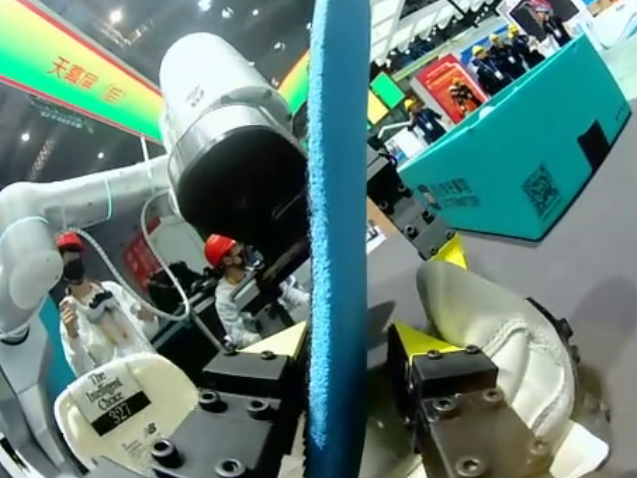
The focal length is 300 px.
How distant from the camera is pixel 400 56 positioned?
6.956m

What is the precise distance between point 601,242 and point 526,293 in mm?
82

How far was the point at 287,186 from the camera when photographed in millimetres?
169

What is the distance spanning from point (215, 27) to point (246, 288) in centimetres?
646.1

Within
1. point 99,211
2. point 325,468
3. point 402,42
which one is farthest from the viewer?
point 402,42

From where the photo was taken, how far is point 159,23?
391.2 cm

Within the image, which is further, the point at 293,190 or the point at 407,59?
the point at 407,59

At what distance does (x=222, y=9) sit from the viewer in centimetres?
432.7

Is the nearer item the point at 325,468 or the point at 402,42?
the point at 325,468

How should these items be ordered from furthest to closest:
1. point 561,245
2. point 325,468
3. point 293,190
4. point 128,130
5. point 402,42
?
1. point 402,42
2. point 128,130
3. point 561,245
4. point 293,190
5. point 325,468

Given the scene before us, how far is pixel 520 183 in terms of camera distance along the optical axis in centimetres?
24.1

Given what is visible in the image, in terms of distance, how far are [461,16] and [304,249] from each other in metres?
9.388

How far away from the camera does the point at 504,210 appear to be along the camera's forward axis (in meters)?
0.282

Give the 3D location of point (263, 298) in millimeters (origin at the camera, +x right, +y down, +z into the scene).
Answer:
(-35, 38, 186)

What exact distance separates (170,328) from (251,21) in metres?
5.914

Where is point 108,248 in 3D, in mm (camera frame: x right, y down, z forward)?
(-4051, 256, 4711)

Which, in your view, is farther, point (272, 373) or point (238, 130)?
point (238, 130)

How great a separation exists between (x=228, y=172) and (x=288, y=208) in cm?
5.1

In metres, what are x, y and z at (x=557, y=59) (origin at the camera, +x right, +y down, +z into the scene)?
(0.279, -0.211, 0.218)

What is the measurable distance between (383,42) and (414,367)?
8.779m

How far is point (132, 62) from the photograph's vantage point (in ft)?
13.928

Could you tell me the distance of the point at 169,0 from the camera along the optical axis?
3.605 meters

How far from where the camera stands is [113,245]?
4739mm
